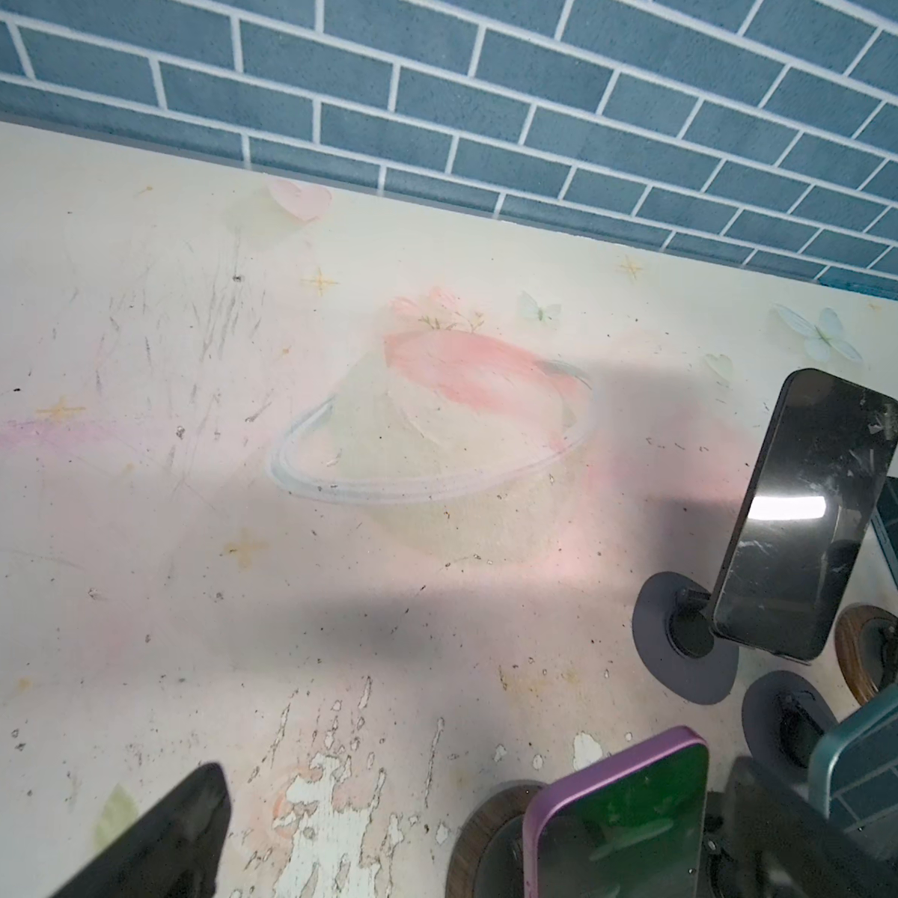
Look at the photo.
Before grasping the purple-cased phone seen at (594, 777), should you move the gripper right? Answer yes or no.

yes

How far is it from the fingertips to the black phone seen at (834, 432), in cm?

28.4 cm

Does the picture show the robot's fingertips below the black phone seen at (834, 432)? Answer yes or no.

yes

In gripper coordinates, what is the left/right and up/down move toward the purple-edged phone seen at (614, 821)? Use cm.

4.7 cm right, 7.4 cm down

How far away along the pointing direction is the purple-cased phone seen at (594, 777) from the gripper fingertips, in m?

0.042 m

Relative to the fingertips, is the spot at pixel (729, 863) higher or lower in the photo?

lower

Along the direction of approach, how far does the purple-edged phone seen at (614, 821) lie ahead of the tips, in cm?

3.9 cm

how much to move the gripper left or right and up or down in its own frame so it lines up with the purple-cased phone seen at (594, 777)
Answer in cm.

3.9 cm right, 5.8 cm down

